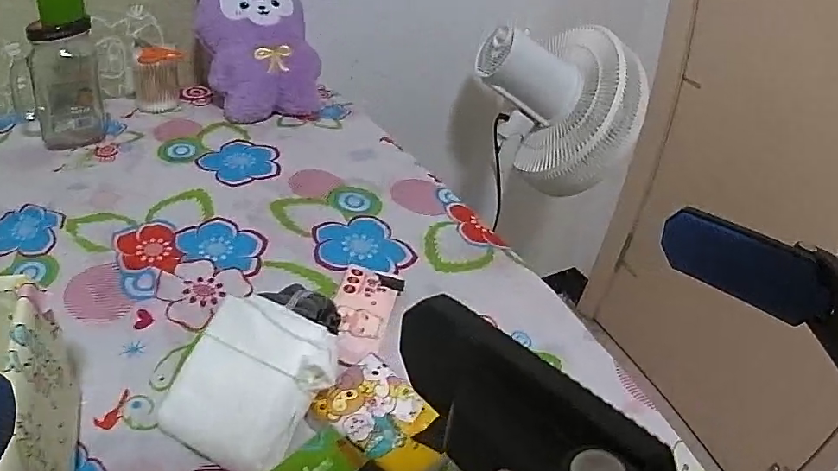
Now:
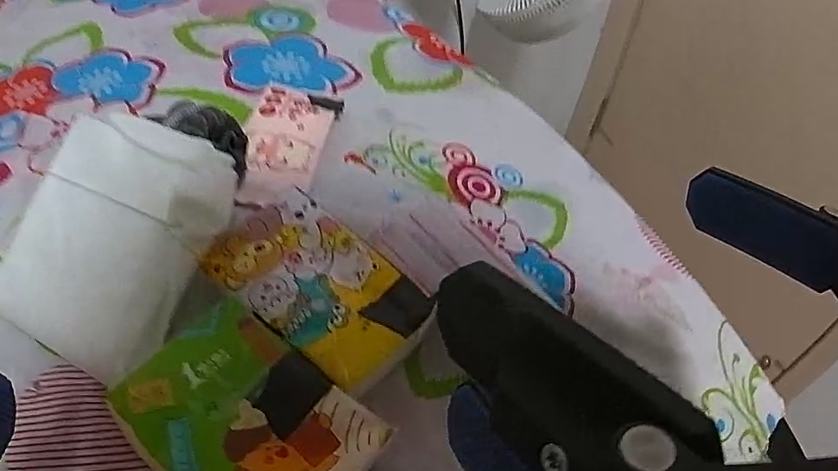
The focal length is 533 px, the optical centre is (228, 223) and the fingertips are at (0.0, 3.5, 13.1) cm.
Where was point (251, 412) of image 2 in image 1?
out of view
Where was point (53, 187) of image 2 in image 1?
[210, 345]
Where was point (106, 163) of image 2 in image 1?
[253, 334]
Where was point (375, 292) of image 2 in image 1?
[423, 425]
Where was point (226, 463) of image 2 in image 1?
out of view
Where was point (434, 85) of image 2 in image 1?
[472, 264]
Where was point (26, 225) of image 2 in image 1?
[188, 369]
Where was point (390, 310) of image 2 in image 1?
[431, 436]
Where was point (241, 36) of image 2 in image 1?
[325, 217]
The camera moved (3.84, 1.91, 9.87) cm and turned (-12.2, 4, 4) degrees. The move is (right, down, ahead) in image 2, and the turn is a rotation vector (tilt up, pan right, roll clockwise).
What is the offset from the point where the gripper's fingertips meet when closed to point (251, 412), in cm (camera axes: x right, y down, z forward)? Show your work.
Match in image 1: out of view, so can't triangulate
Depth by eye ≈ 14.5 cm
Right of the camera ≈ 0.7 cm
Down from the camera ≈ 5.4 cm
From the fingertips = (right, down, depth) - fingertips = (0.7, 5.4, 14.5) - (0.0, 3.5, 13.1) = (0.7, 1.9, 1.4) cm
Would closing now pinch that exact spot? no
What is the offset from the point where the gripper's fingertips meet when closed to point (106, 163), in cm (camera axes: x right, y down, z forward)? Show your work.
Match in image 1: (253, 334)
Lens distortion: small
With the camera's turn undone = (253, 334) rotated by (12.2, -4, -4) degrees = (219, 218)
Parallax in x = 219 - 106 = 113 px
Pixels from centre = 219 - 228 = -9 px
Depth = (focal length * move right - pixels from centre * move ahead) / parallax = (533 * 3.84 - (-9) * 9.87) / 113 = (2046.72 - (-88.83)) / 113 = 2135.55 / 113 = 18.9 cm
Right of the camera = (x - centre x) * depth / focal length = (106 - 228) * 18.9 / 533 = -4.3 cm
Down from the camera = (y - centre y) * depth / focal length = (163 - 223) * 18.9 / 533 = -2.1 cm
From the fingertips = (right, down, depth) - fingertips = (-4.3, -2.1, 18.9) - (0.0, 3.5, 13.1) = (-4.3, -5.6, 5.8) cm
Would closing now pinch that exact spot? no
